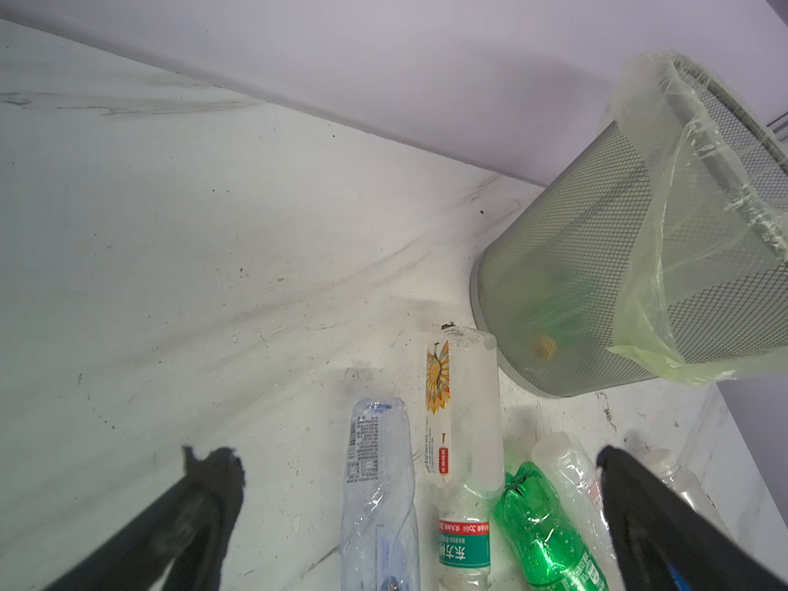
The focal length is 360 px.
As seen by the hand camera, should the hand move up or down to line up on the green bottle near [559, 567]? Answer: down
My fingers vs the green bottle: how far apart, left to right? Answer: right: 11.3 cm
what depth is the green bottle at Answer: 30.4 cm
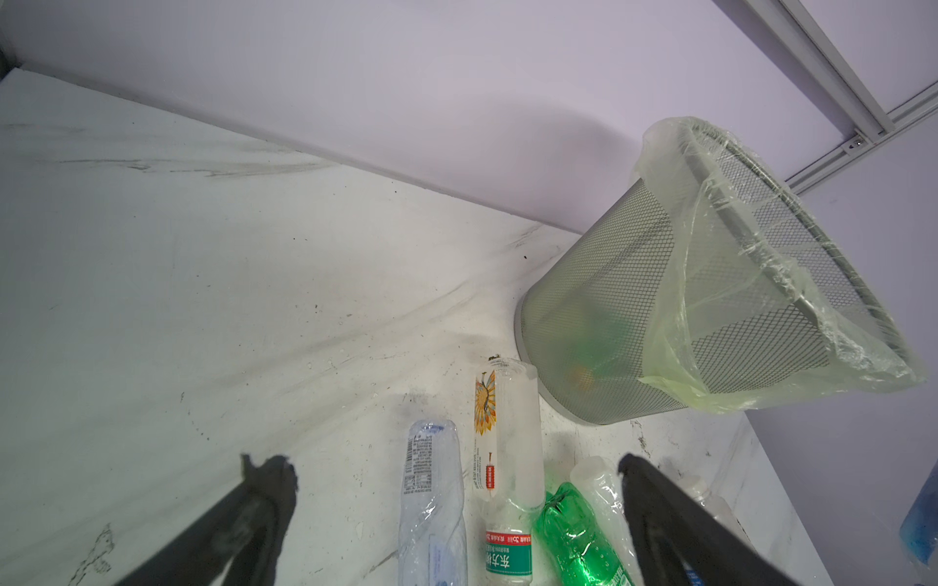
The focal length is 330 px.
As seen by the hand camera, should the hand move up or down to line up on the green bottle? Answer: down
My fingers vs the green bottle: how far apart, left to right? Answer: right: 10.4 cm
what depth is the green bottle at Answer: 32.1 cm
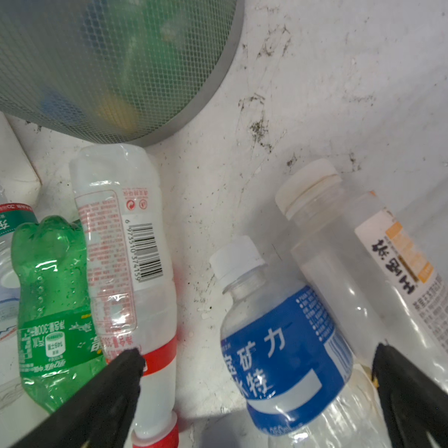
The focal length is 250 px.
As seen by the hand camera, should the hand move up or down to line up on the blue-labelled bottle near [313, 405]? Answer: down
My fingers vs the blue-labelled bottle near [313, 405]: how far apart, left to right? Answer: right: 2.5 cm
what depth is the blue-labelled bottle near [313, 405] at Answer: 11.2 cm
